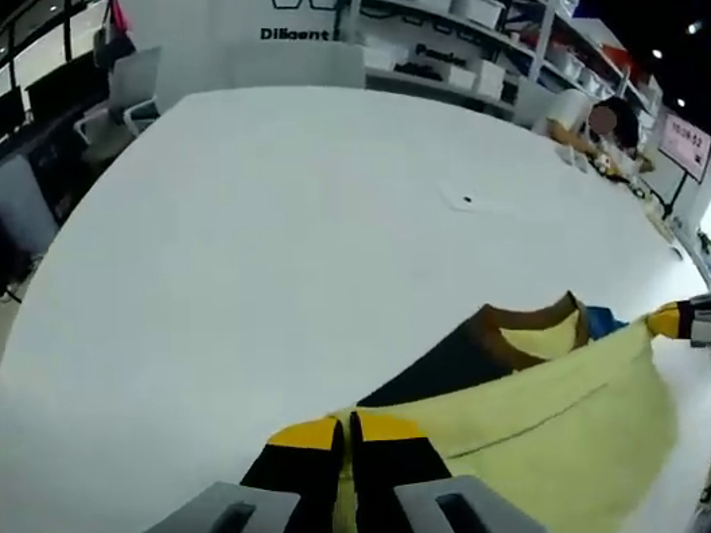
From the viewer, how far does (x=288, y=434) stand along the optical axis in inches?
3.34

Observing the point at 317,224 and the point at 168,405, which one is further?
the point at 317,224

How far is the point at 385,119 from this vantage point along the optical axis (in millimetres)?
495

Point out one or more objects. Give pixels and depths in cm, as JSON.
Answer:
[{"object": "yellow garment", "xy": [544, 430], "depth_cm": 12.9}, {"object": "white table", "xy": [275, 246], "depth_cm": 21.1}]

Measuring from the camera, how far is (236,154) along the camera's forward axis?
0.32m

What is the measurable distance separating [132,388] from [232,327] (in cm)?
7.6

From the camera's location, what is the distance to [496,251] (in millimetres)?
253

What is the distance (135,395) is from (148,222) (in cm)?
16.6

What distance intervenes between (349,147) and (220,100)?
0.41 metres

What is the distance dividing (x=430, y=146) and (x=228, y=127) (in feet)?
1.06

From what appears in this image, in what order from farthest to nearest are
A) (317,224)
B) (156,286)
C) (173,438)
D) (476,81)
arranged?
(476,81), (317,224), (156,286), (173,438)

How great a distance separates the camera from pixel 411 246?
23.4cm

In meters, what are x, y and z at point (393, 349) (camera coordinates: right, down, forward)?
(0.024, 0.049, 0.166)

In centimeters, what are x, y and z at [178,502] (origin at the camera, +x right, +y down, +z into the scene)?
(-8.4, 11.4, 8.2)

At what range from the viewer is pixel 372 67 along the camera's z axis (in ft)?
4.92

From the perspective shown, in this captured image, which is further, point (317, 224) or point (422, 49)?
point (422, 49)

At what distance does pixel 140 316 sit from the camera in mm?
149

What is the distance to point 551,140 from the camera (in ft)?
2.94
